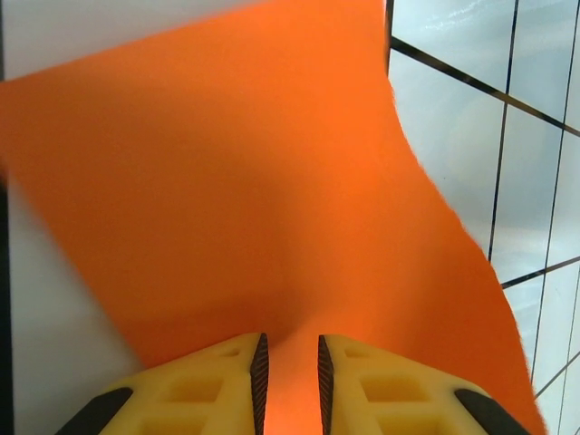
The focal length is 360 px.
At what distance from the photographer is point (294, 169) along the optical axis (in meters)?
0.094

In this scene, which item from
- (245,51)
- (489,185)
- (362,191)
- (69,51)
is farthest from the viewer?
(489,185)

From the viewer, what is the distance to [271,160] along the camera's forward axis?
0.089 meters

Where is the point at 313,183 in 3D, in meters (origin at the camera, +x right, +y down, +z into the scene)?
(0.007, -0.010, 0.099)

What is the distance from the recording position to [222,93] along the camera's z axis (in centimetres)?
8.0

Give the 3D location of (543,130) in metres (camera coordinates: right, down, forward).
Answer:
(0.156, -0.054, 0.217)

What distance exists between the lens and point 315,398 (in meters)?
0.107

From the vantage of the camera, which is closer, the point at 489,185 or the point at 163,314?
the point at 163,314

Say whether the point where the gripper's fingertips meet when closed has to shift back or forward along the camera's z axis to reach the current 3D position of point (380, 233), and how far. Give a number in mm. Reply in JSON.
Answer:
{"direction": "forward", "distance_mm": 24}

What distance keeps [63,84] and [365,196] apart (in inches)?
3.25

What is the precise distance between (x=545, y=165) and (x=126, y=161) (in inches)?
9.87

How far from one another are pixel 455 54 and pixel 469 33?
0.050ft

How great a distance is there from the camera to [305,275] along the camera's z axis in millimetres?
100

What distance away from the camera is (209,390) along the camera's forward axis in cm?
7.0

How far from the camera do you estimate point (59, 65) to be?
0.200ft

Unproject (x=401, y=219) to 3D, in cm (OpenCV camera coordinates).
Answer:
(4.0, 0.0, 12.5)

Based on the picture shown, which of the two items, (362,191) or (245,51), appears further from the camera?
(362,191)

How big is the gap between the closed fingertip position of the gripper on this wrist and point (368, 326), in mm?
35

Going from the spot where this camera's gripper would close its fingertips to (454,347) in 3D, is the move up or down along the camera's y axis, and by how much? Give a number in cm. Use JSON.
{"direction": "down", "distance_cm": 2.0}

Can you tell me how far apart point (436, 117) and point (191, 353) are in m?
0.121

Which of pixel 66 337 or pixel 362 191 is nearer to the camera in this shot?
pixel 66 337

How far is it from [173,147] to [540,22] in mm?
223

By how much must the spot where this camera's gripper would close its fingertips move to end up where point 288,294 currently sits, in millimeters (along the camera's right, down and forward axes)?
(-1, -14, 3)

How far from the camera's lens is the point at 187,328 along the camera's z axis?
8.0 centimetres

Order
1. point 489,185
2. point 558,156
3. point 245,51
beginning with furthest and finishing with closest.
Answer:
point 558,156
point 489,185
point 245,51

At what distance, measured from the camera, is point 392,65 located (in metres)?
0.118

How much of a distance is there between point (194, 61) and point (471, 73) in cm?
12.9
